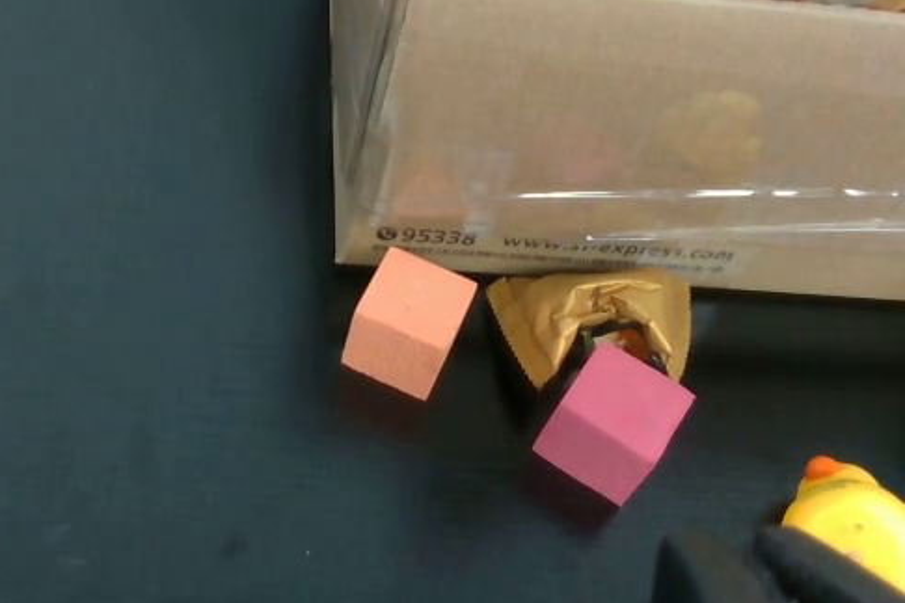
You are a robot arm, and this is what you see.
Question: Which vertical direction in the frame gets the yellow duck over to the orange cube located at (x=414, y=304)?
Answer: up

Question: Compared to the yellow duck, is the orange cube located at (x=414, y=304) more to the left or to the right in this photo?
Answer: left

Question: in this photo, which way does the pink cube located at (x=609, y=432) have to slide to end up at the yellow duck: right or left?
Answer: right

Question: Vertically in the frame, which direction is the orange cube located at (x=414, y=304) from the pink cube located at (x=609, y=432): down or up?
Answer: up

